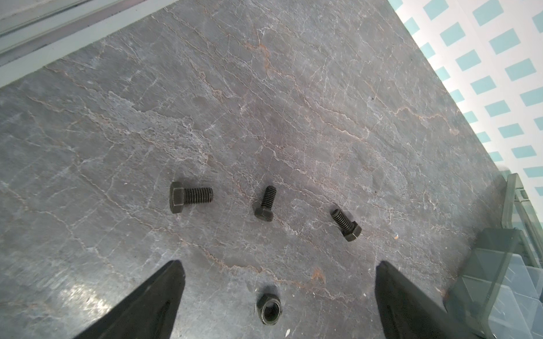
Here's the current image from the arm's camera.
Operator: For this image, is point (143,280) less than 30cm away from the camera?
Robot: yes
Operator: What distance separates point (319,269) from the camera?
Robot: 22.2cm
Operator: Which is more close to camera, point (103,320) or point (254,268)?
Robot: point (103,320)
Operator: What's the camera depth reading for point (47,253)?
Robot: 14.3cm
